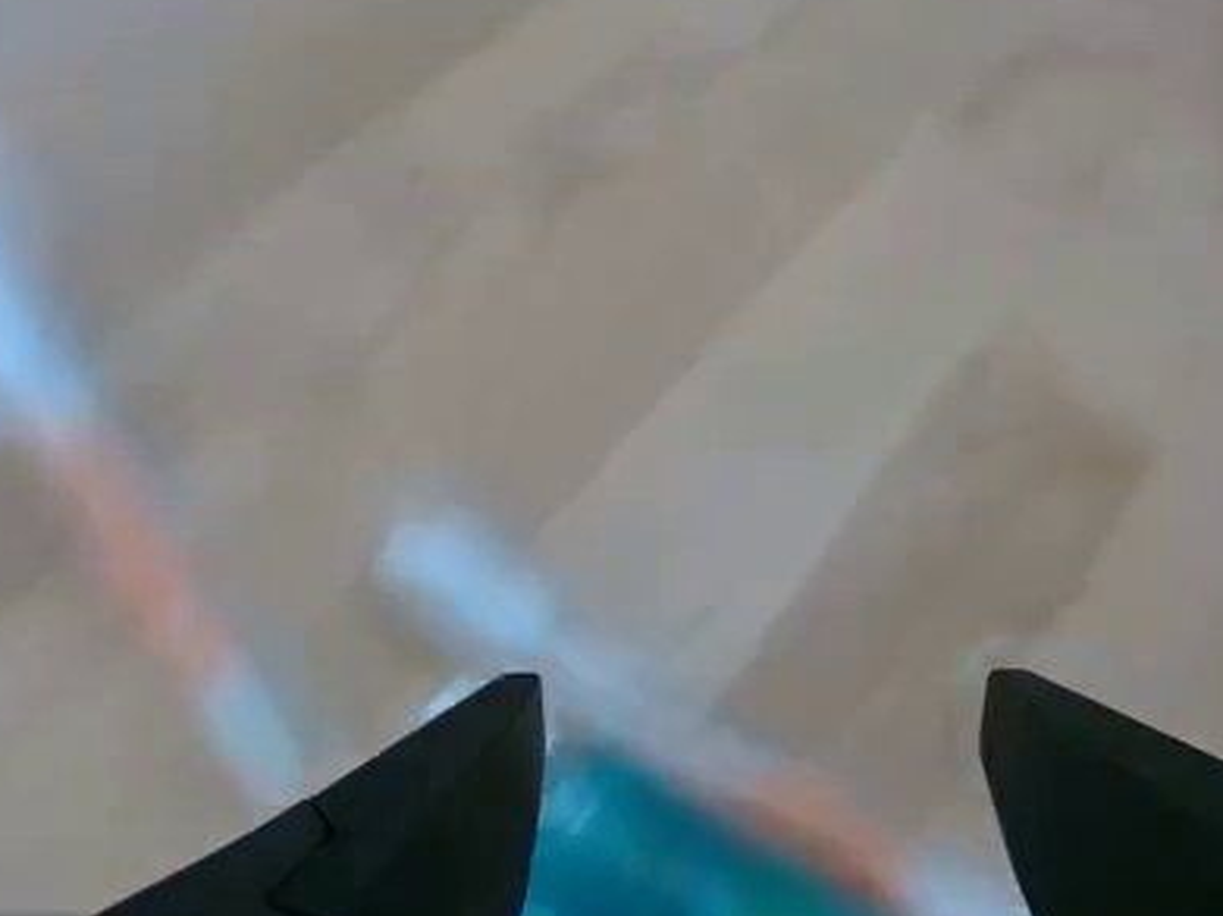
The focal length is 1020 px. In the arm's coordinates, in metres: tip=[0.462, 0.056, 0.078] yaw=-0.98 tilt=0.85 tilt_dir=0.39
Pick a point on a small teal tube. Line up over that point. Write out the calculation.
Small teal tube: pixel (688, 908)
Where the gripper would land: (621, 841)
Gap right in the image ≈ 0.012 m
Gap up in the image ≈ -0.011 m
Image right, in the arm's axes = (cos(yaw), sin(yaw)) = (cos(-0.98), sin(-0.98)) = (0.557, -0.830)
Image up, in the arm's axes = (-sin(yaw), cos(yaw)) = (0.830, 0.557)
Move = gap right × image right + gap up × image up = 0.012 × (0.557, -0.830) + (-0.011) × (0.830, 0.557) = (-0.002, -0.016) m
Target = tip + move = (0.462, 0.056) + (-0.002, -0.016) = (0.460, 0.040) m
Distance to move = √((-0.002)² + (-0.016)²) = 0.016 m
Lined up before moving (within 0.02 m)? 0.016 < 0.02, so yes
